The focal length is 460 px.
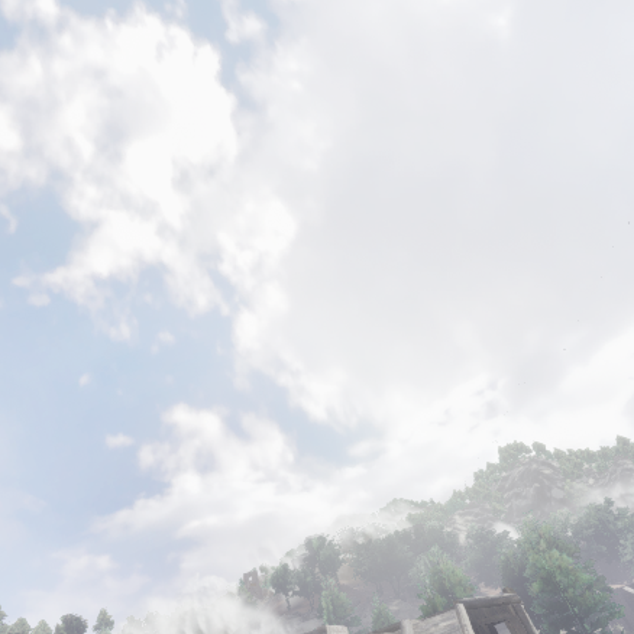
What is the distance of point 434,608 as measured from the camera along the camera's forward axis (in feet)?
92.9

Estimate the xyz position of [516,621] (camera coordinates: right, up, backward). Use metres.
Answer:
(7.97, -12.51, -20.21)

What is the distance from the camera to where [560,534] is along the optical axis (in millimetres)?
84848

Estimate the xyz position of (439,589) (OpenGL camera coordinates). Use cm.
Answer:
(971, -2251, -3999)

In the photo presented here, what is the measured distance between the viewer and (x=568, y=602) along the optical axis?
3292 cm

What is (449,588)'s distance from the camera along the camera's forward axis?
4057cm

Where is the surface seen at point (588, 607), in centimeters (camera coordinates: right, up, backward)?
(1801, -1962, -3362)

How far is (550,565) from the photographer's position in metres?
35.5

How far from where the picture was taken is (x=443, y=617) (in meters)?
20.7

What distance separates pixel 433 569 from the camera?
41026 millimetres

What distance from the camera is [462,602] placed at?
21027 millimetres

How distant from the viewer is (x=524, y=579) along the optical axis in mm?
49013
